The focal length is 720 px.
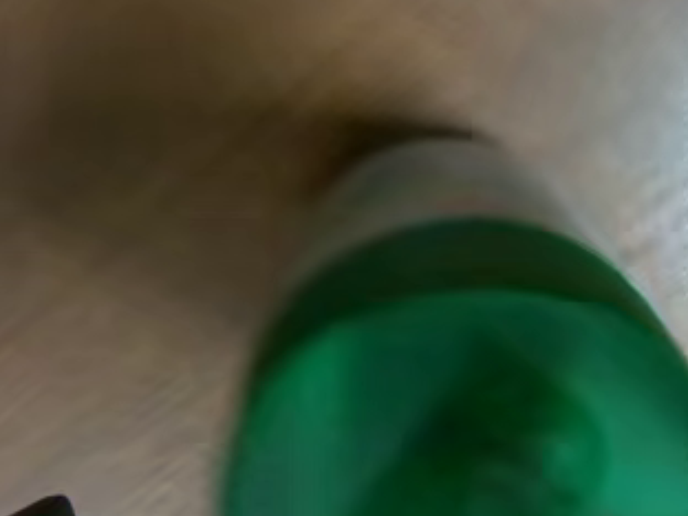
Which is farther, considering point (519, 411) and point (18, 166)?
point (18, 166)

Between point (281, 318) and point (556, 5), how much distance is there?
9.4 cm

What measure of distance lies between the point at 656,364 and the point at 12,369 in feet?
0.50

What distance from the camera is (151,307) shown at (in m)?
0.17

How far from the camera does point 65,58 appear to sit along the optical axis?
155 mm

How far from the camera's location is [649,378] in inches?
3.13

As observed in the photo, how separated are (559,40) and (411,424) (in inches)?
3.84

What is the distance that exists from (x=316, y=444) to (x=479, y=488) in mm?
21

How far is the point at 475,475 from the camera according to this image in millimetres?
85

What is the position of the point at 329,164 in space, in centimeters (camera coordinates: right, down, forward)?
(-0.2, -2.0, 15.8)

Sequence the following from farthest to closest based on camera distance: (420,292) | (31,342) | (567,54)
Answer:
(31,342)
(567,54)
(420,292)

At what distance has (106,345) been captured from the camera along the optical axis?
0.584 feet

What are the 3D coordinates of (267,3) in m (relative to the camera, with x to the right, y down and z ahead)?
(-0.014, -0.051, 0.148)

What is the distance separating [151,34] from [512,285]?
4.12 inches

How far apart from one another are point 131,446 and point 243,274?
0.06 metres

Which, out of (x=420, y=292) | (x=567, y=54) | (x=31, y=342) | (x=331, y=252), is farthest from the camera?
(x=31, y=342)

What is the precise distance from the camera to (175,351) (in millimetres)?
177

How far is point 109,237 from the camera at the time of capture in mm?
168

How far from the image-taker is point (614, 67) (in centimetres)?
14.6

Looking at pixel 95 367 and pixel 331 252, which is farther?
pixel 95 367

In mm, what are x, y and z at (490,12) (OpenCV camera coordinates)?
(30, -51, 145)

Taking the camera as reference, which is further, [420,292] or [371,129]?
[371,129]

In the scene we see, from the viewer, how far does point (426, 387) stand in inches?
3.20
